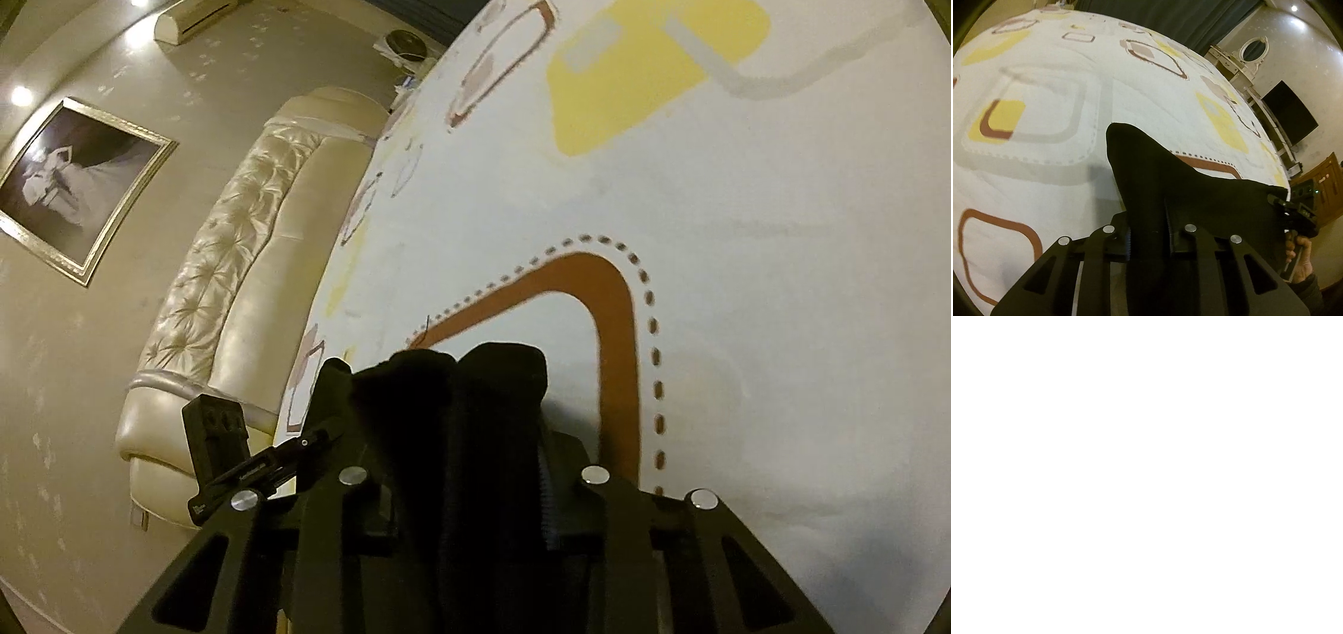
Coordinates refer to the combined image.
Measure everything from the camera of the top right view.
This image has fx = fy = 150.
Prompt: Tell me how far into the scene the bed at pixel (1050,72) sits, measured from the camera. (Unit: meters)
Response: ~0.184m

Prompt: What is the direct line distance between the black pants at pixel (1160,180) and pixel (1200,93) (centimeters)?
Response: ~43.5cm

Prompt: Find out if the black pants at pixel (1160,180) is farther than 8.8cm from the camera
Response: Yep

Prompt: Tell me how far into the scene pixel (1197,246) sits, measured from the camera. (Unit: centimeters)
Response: ~6.2cm

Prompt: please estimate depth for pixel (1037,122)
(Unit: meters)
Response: ~0.138m

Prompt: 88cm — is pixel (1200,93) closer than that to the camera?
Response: Yep

